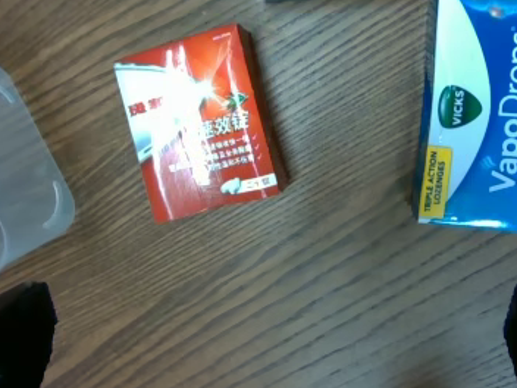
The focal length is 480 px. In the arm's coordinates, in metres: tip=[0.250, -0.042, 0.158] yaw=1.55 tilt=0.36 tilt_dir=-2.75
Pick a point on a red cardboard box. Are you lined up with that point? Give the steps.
Red cardboard box: pixel (194, 102)
Where the gripper would land: (320, 168)
Error right in the picture ≈ -0.062 m
Error up in the picture ≈ 0.037 m
Picture right, in the arm's axes = (cos(yaw), sin(yaw)) = (cos(1.55), sin(1.55)) = (0.021, 1.000)
Picture up, in the arm's axes = (-sin(yaw), cos(yaw)) = (-1.000, 0.021)
Move = error right × picture right + error up × picture up = -0.062 × (0.021, 1.000) + 0.037 × (-1.000, 0.021) = (-0.038, -0.061) m
Goal = tip + move = (0.250, -0.042) + (-0.038, -0.061) = (0.212, -0.103) m
Length of the move = √((-0.038)² + (-0.061)²) = 0.072 m
Lined up (within 0.02 m)? 0.072 ≥ 0.02, so no
